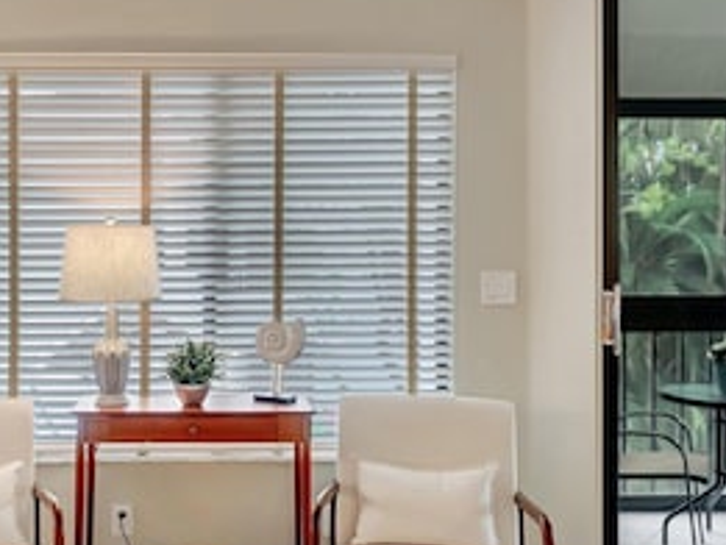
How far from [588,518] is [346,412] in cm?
104

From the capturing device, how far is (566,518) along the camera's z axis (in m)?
3.29

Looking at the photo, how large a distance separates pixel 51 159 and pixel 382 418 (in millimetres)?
1608

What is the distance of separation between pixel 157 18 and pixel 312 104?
711 mm

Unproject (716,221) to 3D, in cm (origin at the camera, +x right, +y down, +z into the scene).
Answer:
(123, -20, 317)

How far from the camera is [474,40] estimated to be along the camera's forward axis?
10.8 feet

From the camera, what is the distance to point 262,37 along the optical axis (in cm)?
313

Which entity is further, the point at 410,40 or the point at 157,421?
the point at 410,40

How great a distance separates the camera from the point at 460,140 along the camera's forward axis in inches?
130

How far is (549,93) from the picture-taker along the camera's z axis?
3.29 m

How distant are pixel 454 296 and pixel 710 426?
1.04 meters

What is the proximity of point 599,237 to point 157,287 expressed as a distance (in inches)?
65.2

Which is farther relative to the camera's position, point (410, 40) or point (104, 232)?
point (410, 40)

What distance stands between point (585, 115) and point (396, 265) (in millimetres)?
902

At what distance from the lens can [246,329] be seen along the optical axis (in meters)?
3.21

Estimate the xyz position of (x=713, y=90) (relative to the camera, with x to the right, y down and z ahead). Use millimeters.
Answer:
(1223, -668, 3156)

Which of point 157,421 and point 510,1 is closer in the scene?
point 157,421

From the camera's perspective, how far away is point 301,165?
126 inches

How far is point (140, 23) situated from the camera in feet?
9.92

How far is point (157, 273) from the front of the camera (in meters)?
2.84

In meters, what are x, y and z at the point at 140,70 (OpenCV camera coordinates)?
(-0.89, -0.80, 3.03)
